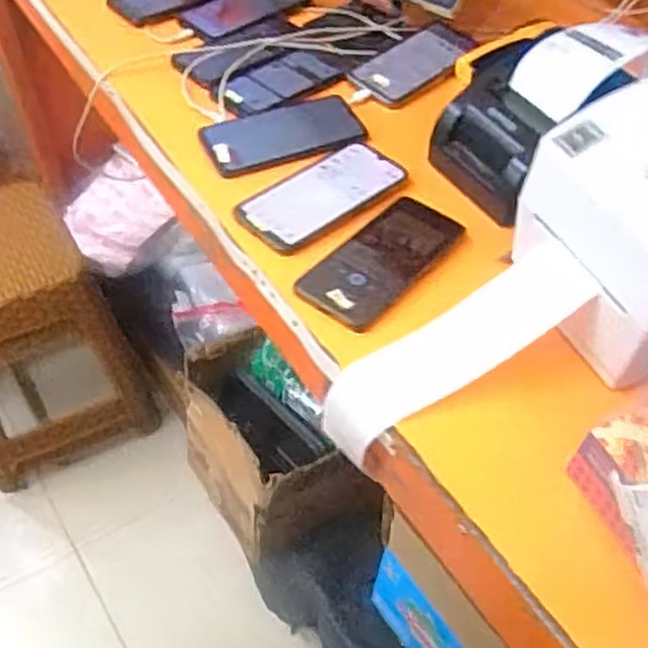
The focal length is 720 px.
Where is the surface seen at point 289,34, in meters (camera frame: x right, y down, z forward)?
(-0.038, -0.343, 0.926)

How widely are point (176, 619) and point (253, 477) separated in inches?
18.21

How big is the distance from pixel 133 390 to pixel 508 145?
3.325 ft

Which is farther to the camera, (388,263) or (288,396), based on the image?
(288,396)

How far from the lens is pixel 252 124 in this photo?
31.99 inches

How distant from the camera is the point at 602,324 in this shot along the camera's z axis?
0.549 metres

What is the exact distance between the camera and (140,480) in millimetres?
1473

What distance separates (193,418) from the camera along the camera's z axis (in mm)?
1163

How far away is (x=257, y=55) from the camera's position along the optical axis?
88.4 cm

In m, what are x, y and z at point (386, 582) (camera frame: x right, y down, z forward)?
(0.093, 0.383, 1.022)

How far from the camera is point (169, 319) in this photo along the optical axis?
1571 millimetres

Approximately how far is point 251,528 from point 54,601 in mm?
503

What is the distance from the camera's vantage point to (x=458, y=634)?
0.917 metres

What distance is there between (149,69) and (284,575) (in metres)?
0.749

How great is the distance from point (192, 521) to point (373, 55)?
36.44 inches

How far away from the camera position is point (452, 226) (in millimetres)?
709

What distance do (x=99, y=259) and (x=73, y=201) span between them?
0.616 ft

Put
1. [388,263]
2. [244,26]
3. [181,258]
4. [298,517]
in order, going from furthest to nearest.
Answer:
[181,258] → [298,517] → [244,26] → [388,263]

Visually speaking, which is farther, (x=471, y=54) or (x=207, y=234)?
(x=471, y=54)

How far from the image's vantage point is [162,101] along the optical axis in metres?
0.904

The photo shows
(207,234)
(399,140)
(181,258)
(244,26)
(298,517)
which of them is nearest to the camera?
(207,234)

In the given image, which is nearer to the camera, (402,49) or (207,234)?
(207,234)

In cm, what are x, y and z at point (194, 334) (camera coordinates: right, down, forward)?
(-26.8, 2.7, 153.1)
